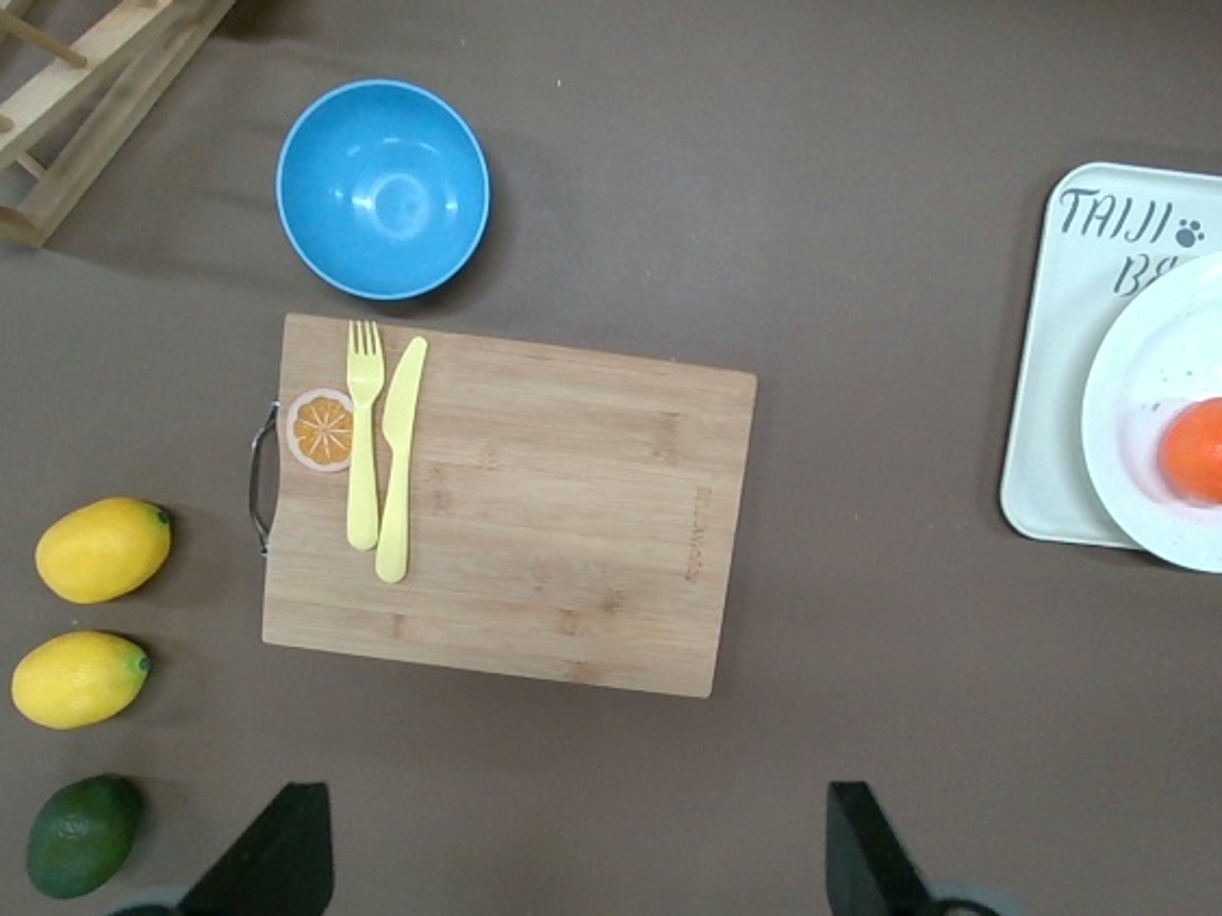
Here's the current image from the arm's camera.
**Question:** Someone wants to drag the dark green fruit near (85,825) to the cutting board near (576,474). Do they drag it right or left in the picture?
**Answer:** Right.

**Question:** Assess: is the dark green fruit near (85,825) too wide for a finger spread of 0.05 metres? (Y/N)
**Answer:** Y.

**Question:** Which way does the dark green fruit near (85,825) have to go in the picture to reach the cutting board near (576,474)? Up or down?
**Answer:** Up.

